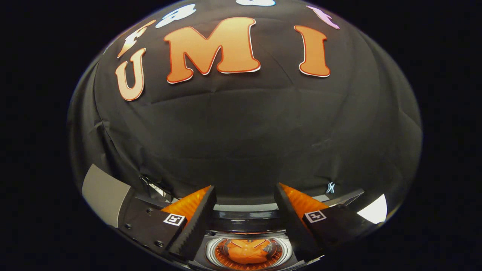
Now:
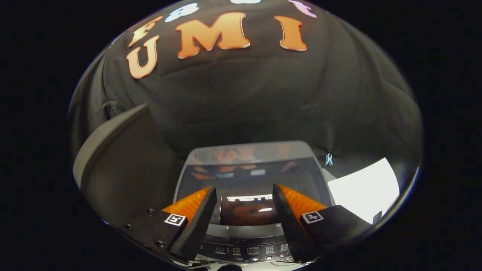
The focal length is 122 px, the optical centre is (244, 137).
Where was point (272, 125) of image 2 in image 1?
[277, 164]
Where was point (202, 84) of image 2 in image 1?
[199, 118]
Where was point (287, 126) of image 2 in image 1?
[293, 164]
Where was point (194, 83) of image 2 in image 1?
[190, 117]
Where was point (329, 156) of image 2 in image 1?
[331, 184]
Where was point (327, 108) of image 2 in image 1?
[338, 143]
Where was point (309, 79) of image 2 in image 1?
[326, 114]
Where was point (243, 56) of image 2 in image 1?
[250, 86]
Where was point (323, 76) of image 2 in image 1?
[340, 108]
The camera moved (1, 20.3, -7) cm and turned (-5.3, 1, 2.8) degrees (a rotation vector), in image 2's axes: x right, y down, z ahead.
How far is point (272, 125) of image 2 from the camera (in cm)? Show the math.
Match in image 1: (277, 164)
Lens distortion: too large to triangulate
Depth ≈ 78.6 cm
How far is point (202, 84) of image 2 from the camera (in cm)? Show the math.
Match in image 1: (199, 118)
Lens distortion: too large to triangulate
Depth ≈ 57.9 cm
